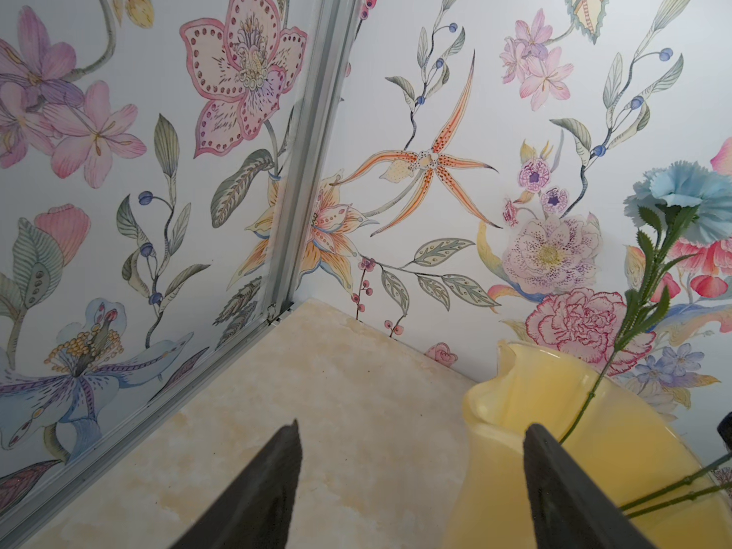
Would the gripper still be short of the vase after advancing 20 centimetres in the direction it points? no
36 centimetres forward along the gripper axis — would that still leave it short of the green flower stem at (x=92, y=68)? no
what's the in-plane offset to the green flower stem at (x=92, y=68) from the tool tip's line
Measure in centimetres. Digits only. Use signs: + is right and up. [-20.7, 9.2]
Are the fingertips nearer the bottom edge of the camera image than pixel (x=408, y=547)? no
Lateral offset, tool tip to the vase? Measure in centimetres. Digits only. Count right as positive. 13.4
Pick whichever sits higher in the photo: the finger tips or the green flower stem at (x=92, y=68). the green flower stem at (x=92, y=68)
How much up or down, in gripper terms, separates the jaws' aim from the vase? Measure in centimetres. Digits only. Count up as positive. -10.8
